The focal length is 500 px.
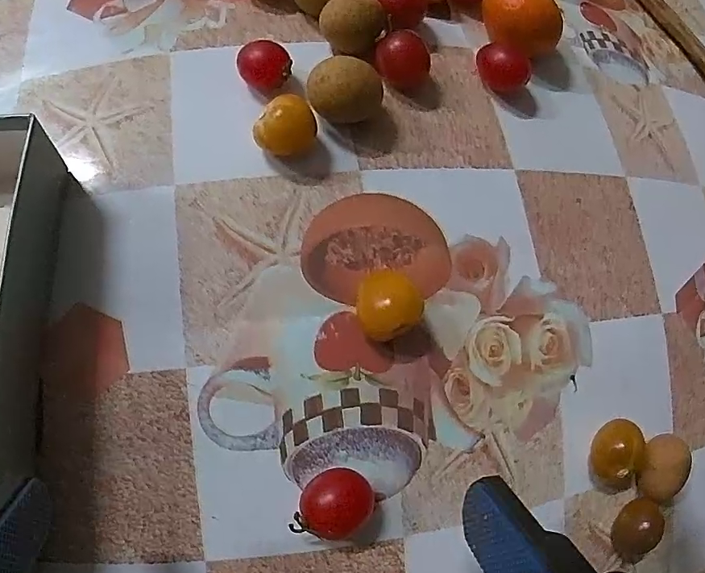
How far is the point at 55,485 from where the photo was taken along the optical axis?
13.0cm

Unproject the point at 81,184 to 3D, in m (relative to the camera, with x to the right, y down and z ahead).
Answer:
(-0.095, -0.039, 0.157)

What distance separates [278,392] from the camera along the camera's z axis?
6.02 inches

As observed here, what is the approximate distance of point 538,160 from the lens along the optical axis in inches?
7.74

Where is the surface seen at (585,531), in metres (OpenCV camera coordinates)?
(0.096, 0.090, 0.162)

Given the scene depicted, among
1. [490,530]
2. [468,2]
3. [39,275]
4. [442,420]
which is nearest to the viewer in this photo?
[490,530]

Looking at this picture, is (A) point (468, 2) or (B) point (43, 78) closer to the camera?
(B) point (43, 78)

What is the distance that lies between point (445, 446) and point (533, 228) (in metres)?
0.090

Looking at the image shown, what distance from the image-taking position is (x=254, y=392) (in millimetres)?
151

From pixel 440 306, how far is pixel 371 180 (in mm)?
51

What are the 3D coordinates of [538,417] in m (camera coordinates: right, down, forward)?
(0.069, 0.045, 0.169)

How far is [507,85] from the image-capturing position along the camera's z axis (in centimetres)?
19.2

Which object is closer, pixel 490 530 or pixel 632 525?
pixel 490 530

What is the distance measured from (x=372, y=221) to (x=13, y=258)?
11.7cm

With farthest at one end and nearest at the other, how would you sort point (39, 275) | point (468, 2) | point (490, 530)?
point (468, 2) → point (39, 275) → point (490, 530)

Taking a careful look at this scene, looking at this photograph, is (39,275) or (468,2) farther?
(468,2)

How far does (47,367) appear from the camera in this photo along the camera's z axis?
0.139 m

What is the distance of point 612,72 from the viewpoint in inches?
8.91

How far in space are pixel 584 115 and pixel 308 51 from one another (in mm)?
131

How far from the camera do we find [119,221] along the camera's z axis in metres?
0.156

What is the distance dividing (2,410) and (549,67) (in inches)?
10.33

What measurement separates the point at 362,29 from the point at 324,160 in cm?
5.7

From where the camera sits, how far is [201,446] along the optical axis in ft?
0.472
